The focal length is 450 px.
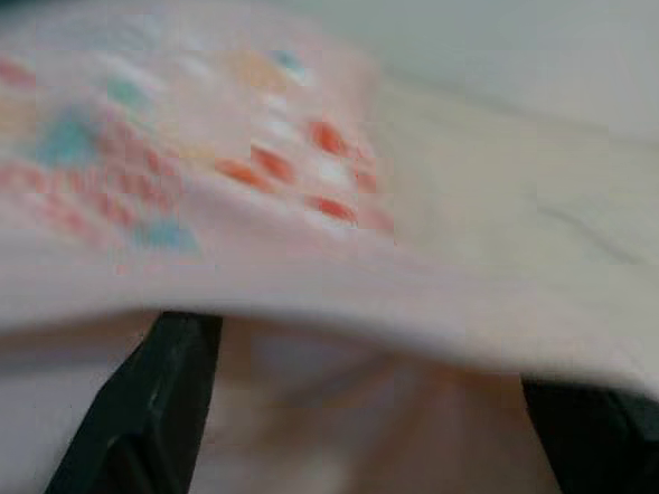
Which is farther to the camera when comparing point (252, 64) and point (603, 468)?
point (252, 64)

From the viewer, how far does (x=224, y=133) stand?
0.217m

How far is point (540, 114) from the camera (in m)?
0.945

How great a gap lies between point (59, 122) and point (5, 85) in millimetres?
44

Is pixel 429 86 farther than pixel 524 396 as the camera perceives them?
Yes

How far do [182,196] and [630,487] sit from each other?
0.478 ft

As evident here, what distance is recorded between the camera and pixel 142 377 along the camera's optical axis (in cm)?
7.3

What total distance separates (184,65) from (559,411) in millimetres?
248

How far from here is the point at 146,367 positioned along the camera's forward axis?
74mm

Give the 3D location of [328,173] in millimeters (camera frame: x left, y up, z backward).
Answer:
(1, 40, -248)

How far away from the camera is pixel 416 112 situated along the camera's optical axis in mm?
832

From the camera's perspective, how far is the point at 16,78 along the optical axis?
207mm

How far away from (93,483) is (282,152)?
0.191 metres

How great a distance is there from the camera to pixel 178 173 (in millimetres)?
168

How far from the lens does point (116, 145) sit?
177 mm

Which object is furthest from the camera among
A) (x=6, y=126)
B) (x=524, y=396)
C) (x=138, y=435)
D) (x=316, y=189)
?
(x=316, y=189)

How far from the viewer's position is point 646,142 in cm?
95.9

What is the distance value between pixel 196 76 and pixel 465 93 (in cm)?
80.1

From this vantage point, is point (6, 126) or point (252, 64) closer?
point (6, 126)

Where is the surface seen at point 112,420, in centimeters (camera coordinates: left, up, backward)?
(3.2, -2.6, -6.7)

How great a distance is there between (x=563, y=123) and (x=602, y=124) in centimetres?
7.9

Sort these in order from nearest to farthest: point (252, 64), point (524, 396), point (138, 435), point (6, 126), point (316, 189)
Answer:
point (138, 435) → point (524, 396) → point (6, 126) → point (316, 189) → point (252, 64)

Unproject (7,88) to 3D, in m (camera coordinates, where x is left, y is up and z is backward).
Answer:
(0.144, 0.071, -0.200)
